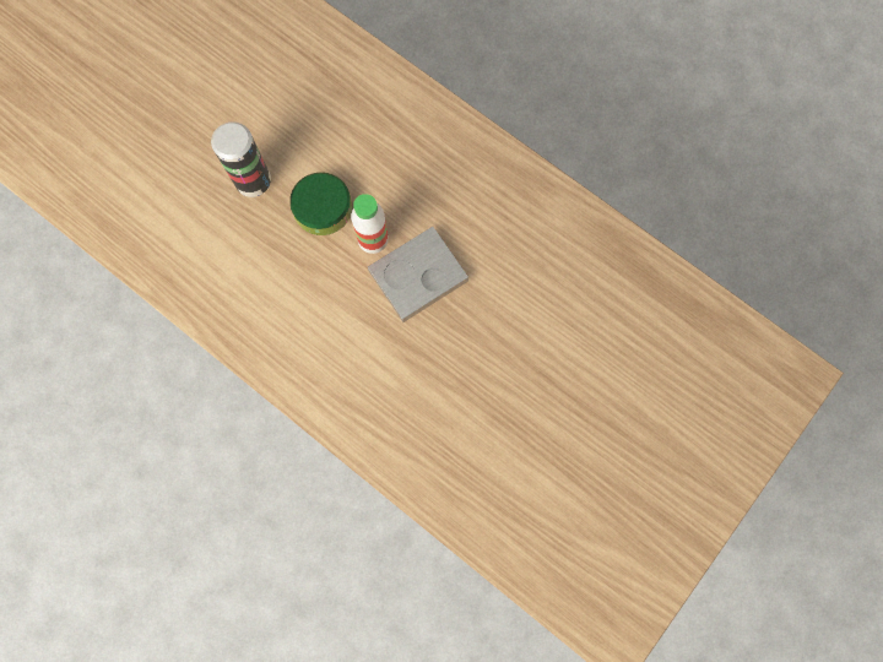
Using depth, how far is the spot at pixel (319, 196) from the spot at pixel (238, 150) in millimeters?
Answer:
137
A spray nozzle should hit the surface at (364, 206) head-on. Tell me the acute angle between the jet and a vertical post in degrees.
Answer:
0
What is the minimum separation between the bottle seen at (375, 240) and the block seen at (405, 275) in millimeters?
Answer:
16
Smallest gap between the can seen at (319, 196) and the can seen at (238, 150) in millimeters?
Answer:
42
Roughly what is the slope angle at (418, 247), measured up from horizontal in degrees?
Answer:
0
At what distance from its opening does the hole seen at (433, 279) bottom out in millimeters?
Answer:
9
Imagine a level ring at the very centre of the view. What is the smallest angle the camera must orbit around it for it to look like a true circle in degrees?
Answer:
13
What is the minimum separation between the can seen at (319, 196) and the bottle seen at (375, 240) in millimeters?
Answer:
22
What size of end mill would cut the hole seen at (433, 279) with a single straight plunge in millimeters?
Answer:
34
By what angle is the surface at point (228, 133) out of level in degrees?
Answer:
0
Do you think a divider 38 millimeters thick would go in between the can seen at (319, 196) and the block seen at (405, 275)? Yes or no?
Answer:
Yes
